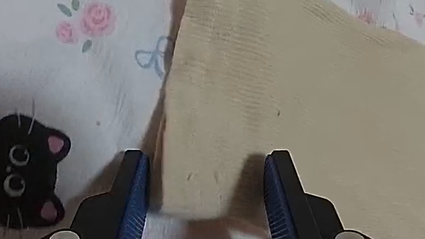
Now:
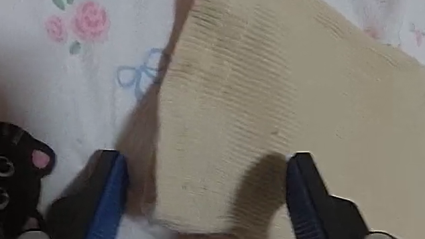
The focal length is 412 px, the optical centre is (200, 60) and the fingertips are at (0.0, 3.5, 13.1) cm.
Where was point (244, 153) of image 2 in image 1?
[244, 134]
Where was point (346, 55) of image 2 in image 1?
[342, 42]
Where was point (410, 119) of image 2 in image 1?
[413, 97]
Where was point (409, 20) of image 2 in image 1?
[408, 3]
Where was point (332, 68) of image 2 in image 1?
[325, 53]
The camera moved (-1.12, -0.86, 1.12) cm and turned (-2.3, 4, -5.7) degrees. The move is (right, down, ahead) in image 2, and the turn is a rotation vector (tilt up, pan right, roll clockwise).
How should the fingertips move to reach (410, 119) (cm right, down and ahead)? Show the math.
Match in image 1: (413, 97)
Lens distortion: significant, but it mostly cancels in the depth
Without the rotation = (413, 97) rotated by (2.3, -4, 5.7) degrees = (373, 98)
Parallax in x = 373 − 410 = -37 px
Pixels from centre = 373 − 200 = 173 px
Depth = (focal length × move right − pixels from centre × move ahead) / parallax = (412 × (-1.12) − 173 × 1.12) / (-37) = (-461.44 − 193.76) / (-37) = -655.2 / (-37) = 17.7 cm
Right of the camera ≈ 10.0 cm
Down from the camera ≈ 2.8 cm
From the fingertips = (right, down, depth) − fingertips = (10.0, 2.8, 17.7) − (0.0, 3.5, 13.1) = (10.0, -0.7, 4.6) cm
Is that point where the fingertips would close? no
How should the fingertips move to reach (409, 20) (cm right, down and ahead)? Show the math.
Match in image 1: (408, 3)
Lens distortion: significant, but it mostly cancels in the depth
Without the rotation = (408, 3) rotated by (2.3, -4, 5.7) degrees = (379, 7)
Parallax in x = 379 − 409 = -30 px
Pixels from centre = 379 − 200 = 179 px
Depth = (focal length × move right − pixels from centre × move ahead) / parallax = (412 × (-1.12) − 179 × 1.12) / (-30) = (-461.44 − 200.48) / (-30) = -661.92 / (-30) = 22.1 cm
Right of the camera ≈ 12.4 cm
Down from the camera ≈ -2.4 cm
From the fingertips = (right, down, depth) − fingertips = (12.4, -2.4, 22.1) − (0.0, 3.5, 13.1) = (12.4, -5.9, 9.0) cm
Is that point where the fingertips would close? no
